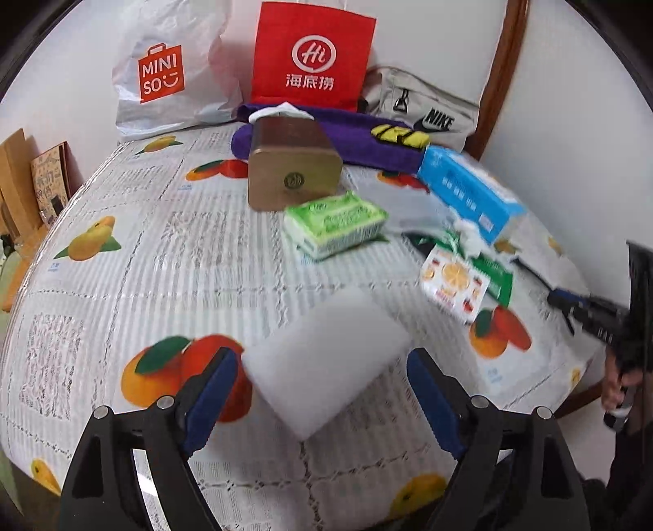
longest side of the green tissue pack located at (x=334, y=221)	82 mm.
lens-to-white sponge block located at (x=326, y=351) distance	117 mm.
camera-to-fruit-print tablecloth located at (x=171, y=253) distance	170 mm.
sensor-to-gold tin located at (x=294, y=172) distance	197 mm.
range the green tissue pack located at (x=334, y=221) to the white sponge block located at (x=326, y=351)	101 mm.
